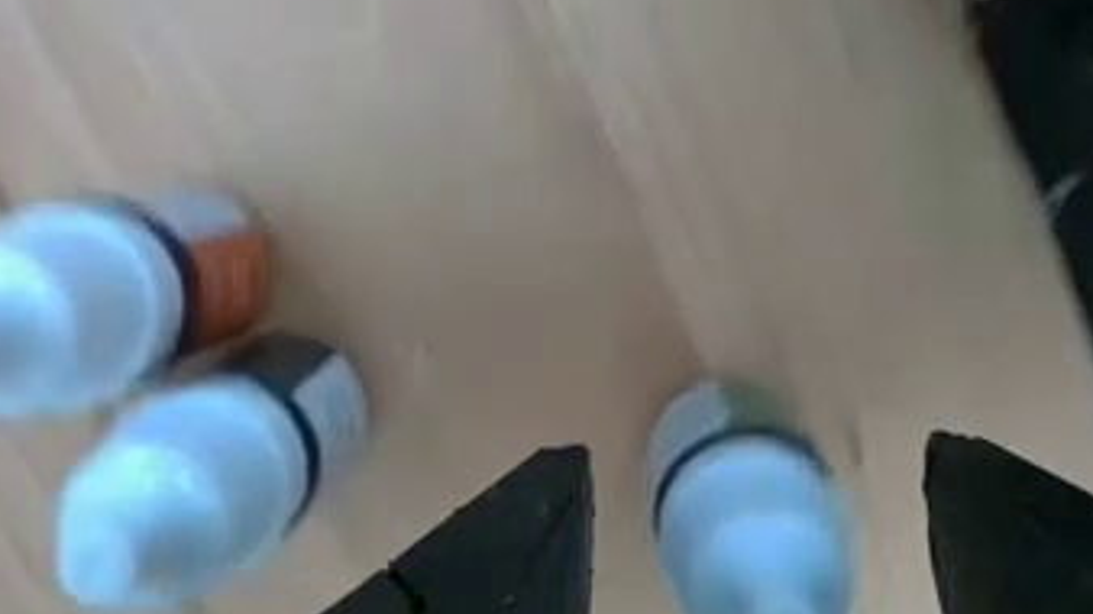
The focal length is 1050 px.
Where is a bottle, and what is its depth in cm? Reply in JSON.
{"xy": [53, 308], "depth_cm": 8.2}
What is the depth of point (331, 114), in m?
0.120
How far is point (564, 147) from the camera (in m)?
0.122
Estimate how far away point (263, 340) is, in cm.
11.9
